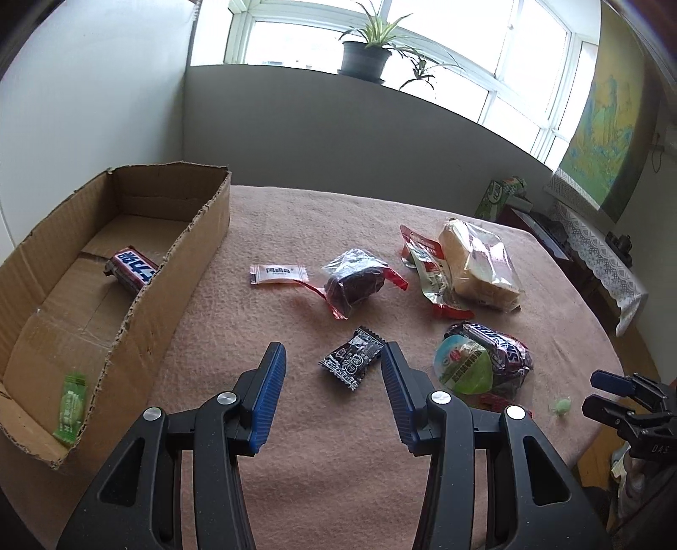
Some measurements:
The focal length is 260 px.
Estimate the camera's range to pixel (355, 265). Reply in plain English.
It's 20 cm away.
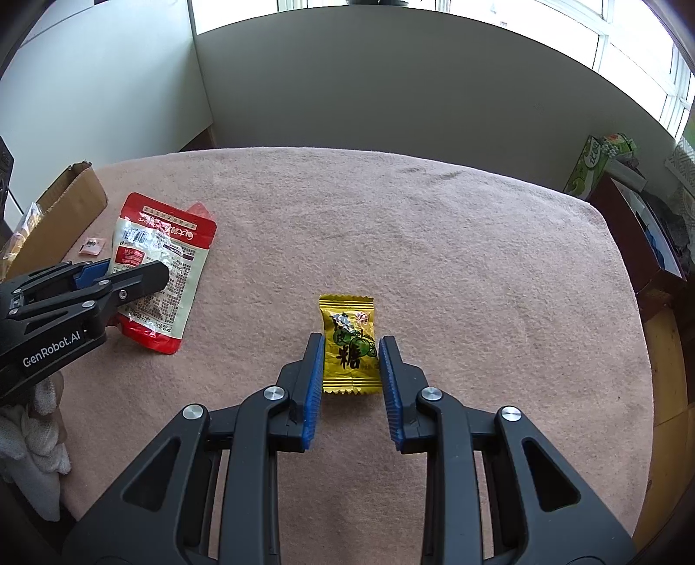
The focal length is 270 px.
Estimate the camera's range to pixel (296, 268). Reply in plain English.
It's 16 cm away.
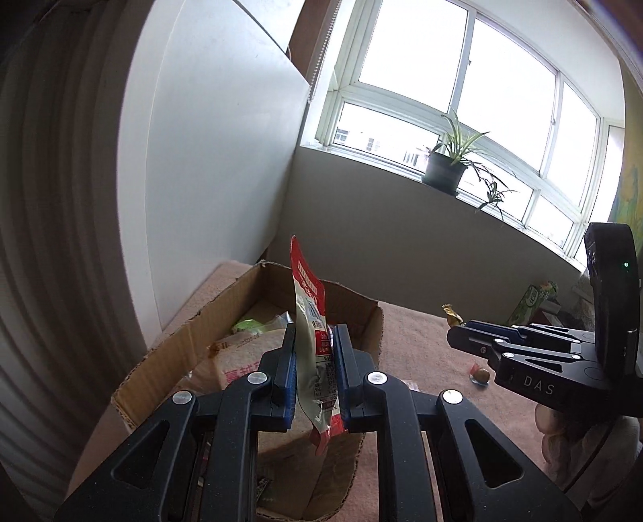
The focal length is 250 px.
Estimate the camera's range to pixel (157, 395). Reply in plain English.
It's 16 cm away.
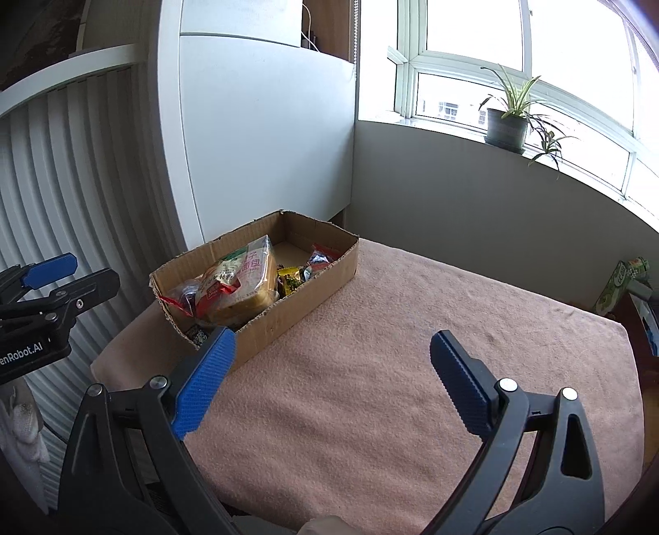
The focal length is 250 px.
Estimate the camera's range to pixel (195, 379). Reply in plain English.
It's 7 cm away.
